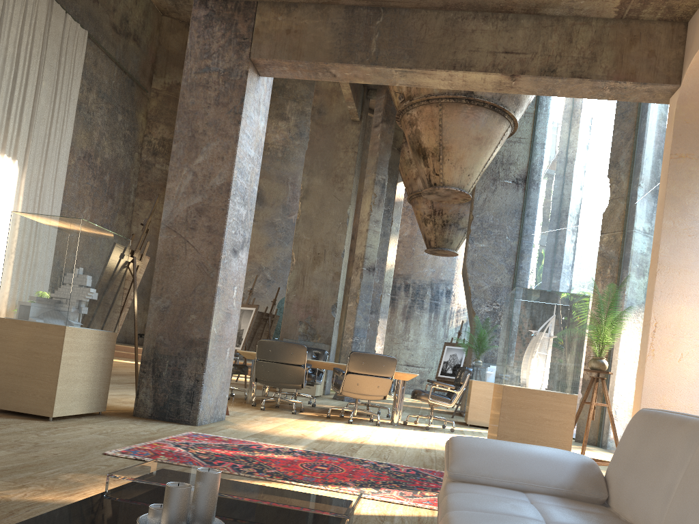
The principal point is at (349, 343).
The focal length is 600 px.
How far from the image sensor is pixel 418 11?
5192 mm

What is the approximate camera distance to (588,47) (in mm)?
4978

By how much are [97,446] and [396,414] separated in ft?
15.1

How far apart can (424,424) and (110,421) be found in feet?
16.0

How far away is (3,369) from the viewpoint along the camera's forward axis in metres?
4.56

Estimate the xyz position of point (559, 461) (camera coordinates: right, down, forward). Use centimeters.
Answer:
(77, 43, 220)

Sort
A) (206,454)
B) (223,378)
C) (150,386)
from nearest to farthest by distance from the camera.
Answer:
(206,454) → (150,386) → (223,378)

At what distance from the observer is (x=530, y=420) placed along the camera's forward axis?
193 inches

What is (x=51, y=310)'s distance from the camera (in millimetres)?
26123

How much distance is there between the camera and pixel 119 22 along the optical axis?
18.0 metres

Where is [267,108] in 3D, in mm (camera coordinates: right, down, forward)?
(-823, -2365, 6053)

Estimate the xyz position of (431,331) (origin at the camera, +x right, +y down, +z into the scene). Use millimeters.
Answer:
(2515, -365, 18498)

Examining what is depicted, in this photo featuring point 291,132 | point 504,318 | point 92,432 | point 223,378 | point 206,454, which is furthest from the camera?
point 504,318

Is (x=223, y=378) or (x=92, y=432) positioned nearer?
(x=92, y=432)

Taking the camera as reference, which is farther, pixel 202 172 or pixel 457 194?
pixel 457 194

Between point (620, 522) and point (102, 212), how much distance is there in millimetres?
19142

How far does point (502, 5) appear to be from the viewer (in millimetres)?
4991

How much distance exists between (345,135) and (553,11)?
7778 mm

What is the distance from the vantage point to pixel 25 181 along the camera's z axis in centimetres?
1462

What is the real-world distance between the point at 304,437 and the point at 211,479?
12.7 feet

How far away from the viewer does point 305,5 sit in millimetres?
5335

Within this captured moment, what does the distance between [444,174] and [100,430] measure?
6915 mm

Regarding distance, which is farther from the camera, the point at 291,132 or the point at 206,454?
the point at 291,132
